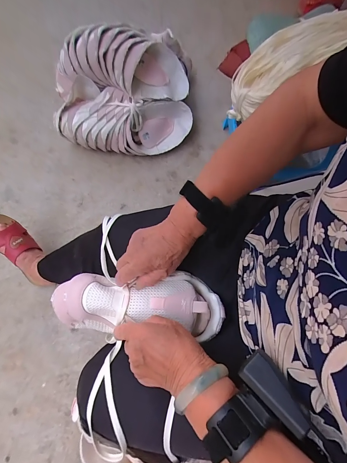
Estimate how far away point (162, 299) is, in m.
0.35
